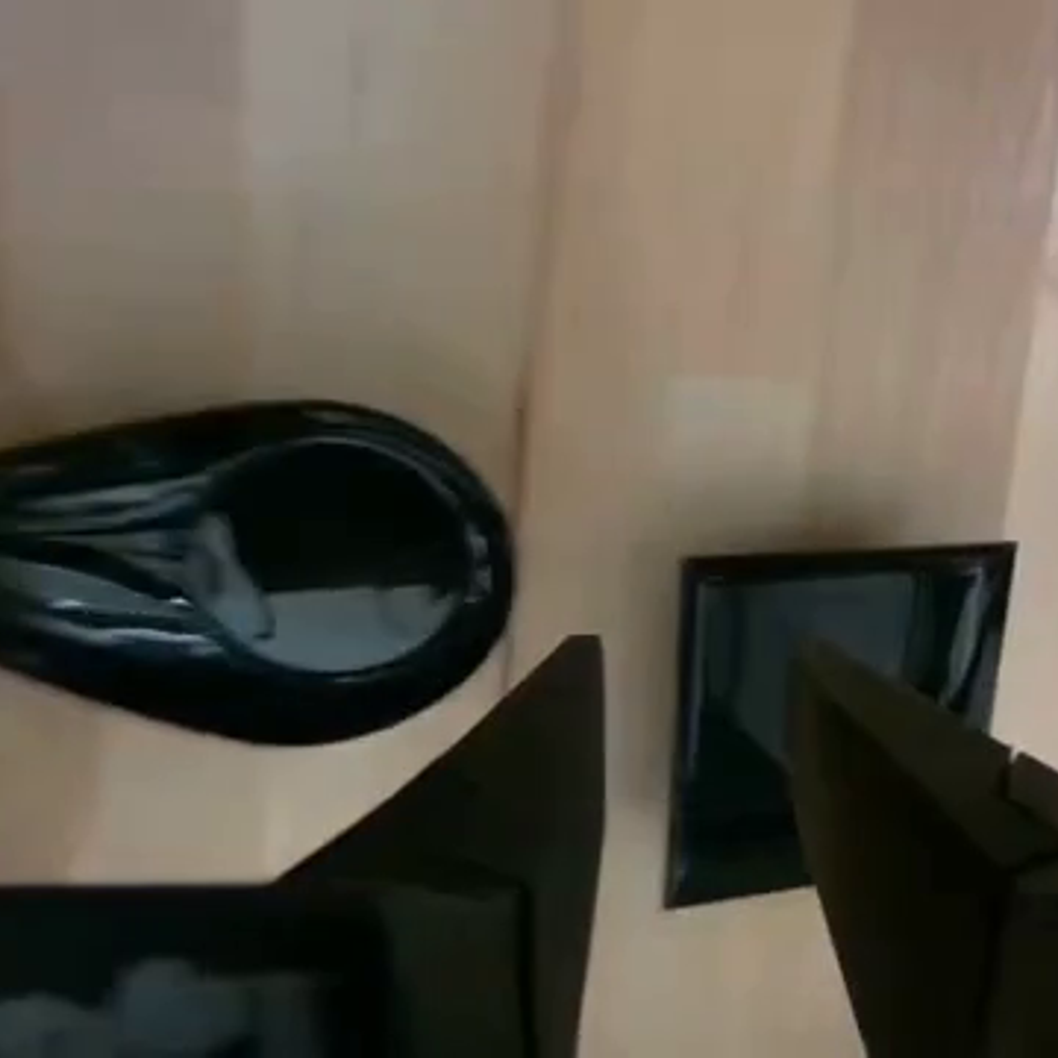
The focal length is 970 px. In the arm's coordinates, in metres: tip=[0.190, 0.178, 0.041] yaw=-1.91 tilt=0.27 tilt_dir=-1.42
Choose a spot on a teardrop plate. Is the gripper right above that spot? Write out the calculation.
Teardrop plate: at (130, 574)
Where the gripper would land: (610, 561)
Offset right in the image ~ -0.068 m
Offset up in the image ~ 0.008 m
Image right, in the arm's axes = (cos(yaw), sin(yaw)) = (cos(-1.91), sin(-1.91)) = (-0.333, -0.943)
Image up, in the arm's axes = (-sin(yaw), cos(yaw)) = (0.943, -0.333)
Move = offset right * image right + offset up * image up = -0.068 * (-0.333, -0.943) + 0.008 * (0.943, -0.333) = (0.030, 0.061) m
New position = tip + move = (0.190, 0.178) + (0.030, 0.061) = (0.220, 0.239) m
Length of the move = sqrt(0.030**2 + 0.061**2) = 0.068 m
Lined up (within 0.02 m)? 0.068 >= 0.02, so no
